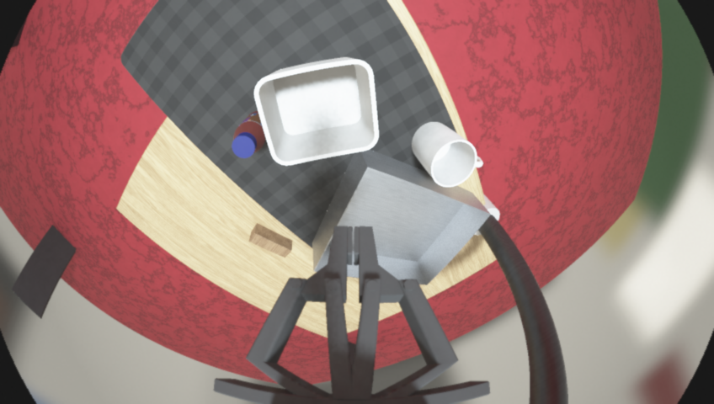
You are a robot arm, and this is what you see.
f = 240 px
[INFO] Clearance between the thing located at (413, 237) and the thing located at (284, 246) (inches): 1.7 inches
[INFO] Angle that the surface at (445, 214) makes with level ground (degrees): 0°
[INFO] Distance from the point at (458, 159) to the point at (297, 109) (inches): 10.9 inches
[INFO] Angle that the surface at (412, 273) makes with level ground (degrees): 90°
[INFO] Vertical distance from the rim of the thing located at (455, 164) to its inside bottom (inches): 3.1 inches
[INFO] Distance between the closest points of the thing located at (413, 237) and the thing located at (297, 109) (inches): 1.4 inches
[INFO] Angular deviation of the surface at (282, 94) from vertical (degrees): 90°
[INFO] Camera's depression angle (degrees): 52°
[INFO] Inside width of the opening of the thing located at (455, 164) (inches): 3.0 inches
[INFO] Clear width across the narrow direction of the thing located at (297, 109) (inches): 4.0 inches
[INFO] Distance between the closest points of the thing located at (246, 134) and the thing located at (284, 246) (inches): 7.2 inches
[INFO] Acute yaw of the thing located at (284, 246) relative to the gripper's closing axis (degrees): 41°
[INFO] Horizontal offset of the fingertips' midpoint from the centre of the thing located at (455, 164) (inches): 7.7 inches
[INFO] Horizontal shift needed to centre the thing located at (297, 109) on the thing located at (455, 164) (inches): 8.4 inches
